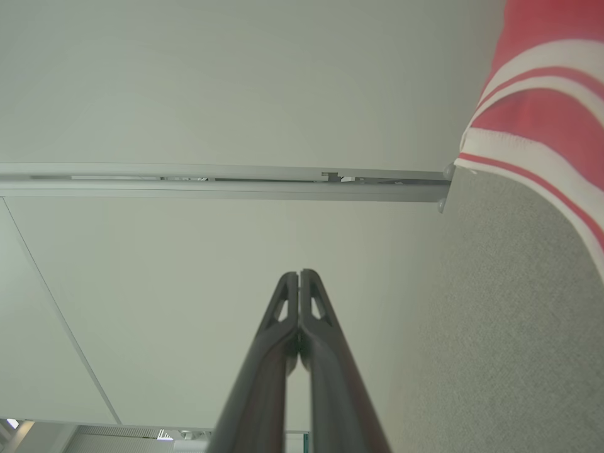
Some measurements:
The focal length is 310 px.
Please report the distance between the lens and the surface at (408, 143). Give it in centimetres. 63.8cm.
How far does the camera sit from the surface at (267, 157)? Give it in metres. 0.669m, roughly.
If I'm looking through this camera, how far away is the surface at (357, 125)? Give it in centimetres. That's 62.7cm.
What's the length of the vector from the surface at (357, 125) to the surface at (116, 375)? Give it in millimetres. Roughly 1128mm.
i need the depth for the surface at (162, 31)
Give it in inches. That's 22.5in.
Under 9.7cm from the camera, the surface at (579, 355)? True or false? False
